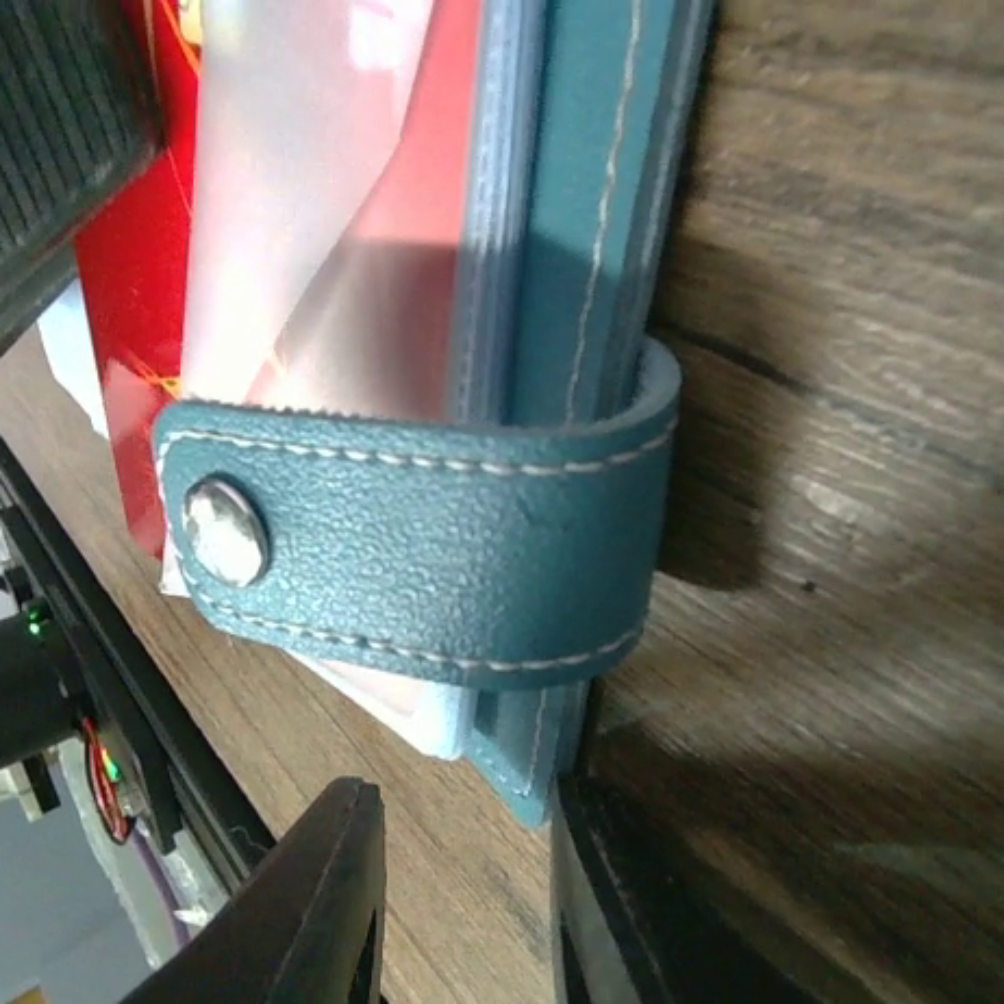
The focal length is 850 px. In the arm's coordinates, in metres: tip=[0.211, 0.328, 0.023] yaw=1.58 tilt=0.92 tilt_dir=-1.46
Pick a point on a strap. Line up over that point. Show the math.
Strap: at (437, 553)
Where the gripper would land: (519, 796)
Error right in the picture ≈ 0.009 m (measured parallel to the ground, though from here the point appears left of the landing spot)
Error up in the picture ≈ 0.045 m
Picture right, in the arm's axes = (cos(yaw), sin(yaw)) = (cos(1.58), sin(1.58)) = (-0.009, 1.000)
Picture up, in the arm's axes = (-sin(yaw), cos(yaw)) = (-1.000, -0.009)
Move = error right * picture right + error up * picture up = 0.009 * (-0.009, 1.000) + 0.045 * (-1.000, -0.009) = (-0.045, 0.009) m
Target = tip + move = (0.211, 0.328) + (-0.045, 0.009) = (0.166, 0.337) m
Distance to move = sqrt((-0.045)^2 + 0.009^2) = 0.046 m
Lined up to begin with (within 0.02 m)? 0.046 >= 0.02, so no
